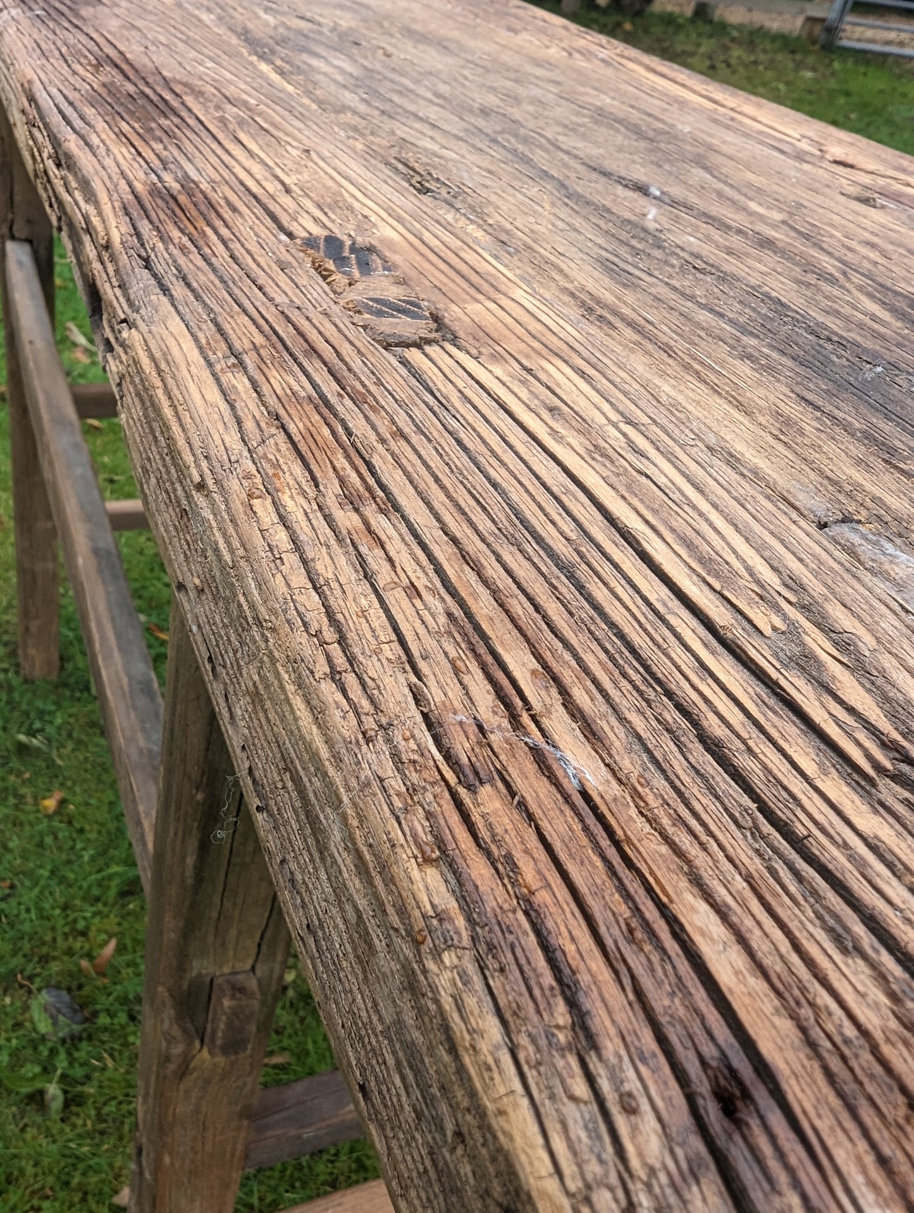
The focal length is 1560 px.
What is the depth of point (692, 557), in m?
0.568
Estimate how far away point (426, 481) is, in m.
0.578
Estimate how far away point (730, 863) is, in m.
0.494
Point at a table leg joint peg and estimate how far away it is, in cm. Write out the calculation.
Location: (232, 1014)
Endpoints: (224, 1057), (241, 969)
Size in the image = √((241 − 224)² + (1057 − 969)²) = 90 px
Real size ≈ 4.5 cm
Distance from the camera = focal length × real size / size in the image = 1560 × 4.5 / 90 = 78.0 cm
